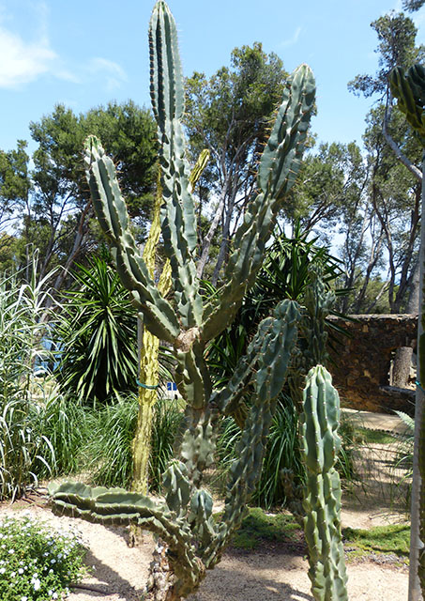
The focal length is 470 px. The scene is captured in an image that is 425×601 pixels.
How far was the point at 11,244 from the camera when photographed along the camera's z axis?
18031mm

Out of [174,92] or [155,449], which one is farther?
[155,449]

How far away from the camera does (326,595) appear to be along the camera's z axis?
164 centimetres

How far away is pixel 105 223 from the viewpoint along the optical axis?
231 centimetres

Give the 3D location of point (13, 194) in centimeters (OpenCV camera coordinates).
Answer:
(-701, -372, 1642)

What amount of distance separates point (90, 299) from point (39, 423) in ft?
6.55

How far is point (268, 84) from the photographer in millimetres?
13914

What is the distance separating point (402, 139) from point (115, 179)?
13.3m

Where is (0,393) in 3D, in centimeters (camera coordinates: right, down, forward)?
(-173, 76, 379)

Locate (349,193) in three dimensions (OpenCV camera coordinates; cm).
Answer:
(545, -424, 1853)

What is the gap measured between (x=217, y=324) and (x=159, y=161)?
990 mm

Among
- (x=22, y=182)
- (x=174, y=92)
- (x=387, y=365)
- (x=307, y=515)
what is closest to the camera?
(x=307, y=515)

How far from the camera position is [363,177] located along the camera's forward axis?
18562 mm

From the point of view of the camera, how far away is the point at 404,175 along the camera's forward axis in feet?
51.0

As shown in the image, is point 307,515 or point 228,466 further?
point 228,466

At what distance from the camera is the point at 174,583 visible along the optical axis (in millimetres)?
2156

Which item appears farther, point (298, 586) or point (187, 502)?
point (298, 586)

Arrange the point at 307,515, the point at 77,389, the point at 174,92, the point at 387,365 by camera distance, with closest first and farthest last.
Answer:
the point at 307,515 < the point at 174,92 < the point at 77,389 < the point at 387,365

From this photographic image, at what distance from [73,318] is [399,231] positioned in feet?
58.1

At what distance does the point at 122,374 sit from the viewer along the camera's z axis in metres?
5.29

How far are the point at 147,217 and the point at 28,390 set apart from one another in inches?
483

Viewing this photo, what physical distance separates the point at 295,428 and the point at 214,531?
78.5 inches

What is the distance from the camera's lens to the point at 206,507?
2115mm
